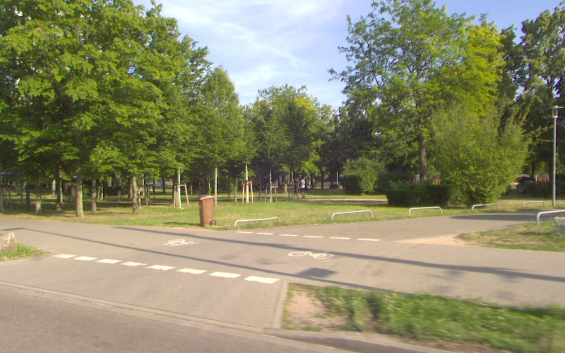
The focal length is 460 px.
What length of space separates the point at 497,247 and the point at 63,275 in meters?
8.32

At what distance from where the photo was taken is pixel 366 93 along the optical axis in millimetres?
26975

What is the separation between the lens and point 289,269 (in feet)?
25.3

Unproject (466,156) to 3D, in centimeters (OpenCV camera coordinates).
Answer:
(842, -88, 2144)

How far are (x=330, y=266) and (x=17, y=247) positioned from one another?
7128 millimetres

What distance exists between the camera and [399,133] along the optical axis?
2786 centimetres

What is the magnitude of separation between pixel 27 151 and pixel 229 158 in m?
10.8

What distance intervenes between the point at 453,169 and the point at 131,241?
1619cm

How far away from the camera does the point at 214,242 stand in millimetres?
10605

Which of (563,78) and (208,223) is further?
(563,78)

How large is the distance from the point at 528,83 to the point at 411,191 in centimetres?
2013

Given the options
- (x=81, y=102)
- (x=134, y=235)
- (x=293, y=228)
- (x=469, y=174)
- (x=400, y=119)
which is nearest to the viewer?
(x=134, y=235)

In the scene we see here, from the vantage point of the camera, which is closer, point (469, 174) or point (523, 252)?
point (523, 252)

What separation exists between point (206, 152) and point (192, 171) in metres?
2.74

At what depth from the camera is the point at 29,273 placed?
25.9ft

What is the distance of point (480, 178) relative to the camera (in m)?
22.4

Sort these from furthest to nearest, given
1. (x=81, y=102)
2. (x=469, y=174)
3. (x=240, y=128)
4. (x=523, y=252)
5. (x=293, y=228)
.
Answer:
(x=240, y=128), (x=469, y=174), (x=81, y=102), (x=293, y=228), (x=523, y=252)

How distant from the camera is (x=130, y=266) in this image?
8220 mm

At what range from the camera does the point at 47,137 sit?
56.6 feet

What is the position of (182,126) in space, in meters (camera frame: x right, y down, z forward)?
(-4.44, -2.10, 20.20)

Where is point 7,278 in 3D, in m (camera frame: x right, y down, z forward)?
(-4.71, 1.68, 7.64)

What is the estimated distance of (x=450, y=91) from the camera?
25.8 m

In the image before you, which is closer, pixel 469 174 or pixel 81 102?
pixel 81 102
